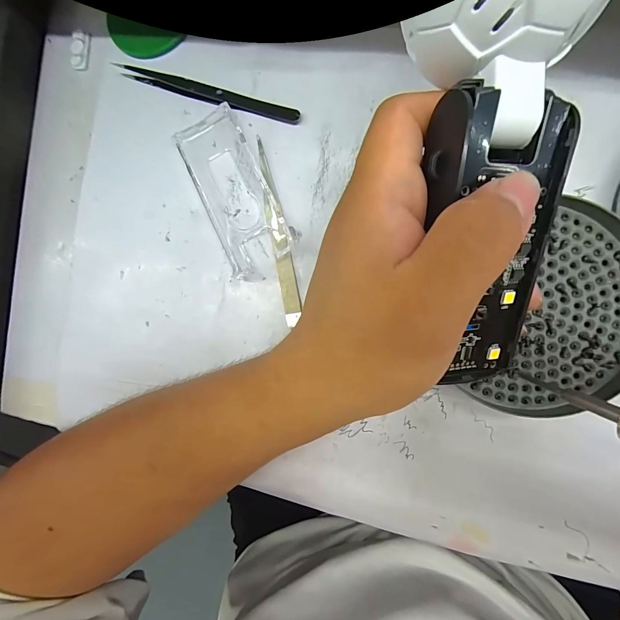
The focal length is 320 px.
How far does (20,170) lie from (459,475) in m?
0.367

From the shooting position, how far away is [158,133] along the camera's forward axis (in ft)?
0.727

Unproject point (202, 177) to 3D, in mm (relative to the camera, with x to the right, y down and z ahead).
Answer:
(-72, -89, 212)

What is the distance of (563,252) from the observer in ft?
0.554

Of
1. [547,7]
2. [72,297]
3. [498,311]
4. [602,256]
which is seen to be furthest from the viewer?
[72,297]

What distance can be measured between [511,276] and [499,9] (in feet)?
0.273

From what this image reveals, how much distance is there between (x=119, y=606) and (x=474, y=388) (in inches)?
9.86

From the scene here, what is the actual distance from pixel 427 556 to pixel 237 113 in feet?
1.201

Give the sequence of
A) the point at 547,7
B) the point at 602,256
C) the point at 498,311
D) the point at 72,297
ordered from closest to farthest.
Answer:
1. the point at 547,7
2. the point at 498,311
3. the point at 602,256
4. the point at 72,297

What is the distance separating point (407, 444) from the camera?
0.190 m

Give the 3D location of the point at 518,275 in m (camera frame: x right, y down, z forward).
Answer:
(0.081, -0.013, 0.123)

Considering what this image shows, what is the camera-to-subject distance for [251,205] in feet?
0.683

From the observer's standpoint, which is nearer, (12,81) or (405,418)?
(405,418)

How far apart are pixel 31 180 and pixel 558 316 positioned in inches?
14.30

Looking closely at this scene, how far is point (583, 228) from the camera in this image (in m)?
0.168

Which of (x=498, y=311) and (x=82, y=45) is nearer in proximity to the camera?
(x=498, y=311)

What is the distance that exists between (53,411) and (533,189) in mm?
326

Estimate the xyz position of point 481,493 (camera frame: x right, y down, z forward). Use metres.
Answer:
(0.100, 0.107, 0.184)

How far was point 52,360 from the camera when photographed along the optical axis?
24.1 centimetres

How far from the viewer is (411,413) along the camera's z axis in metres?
0.190

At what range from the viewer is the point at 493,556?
0.185 meters

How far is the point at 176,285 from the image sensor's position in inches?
8.49
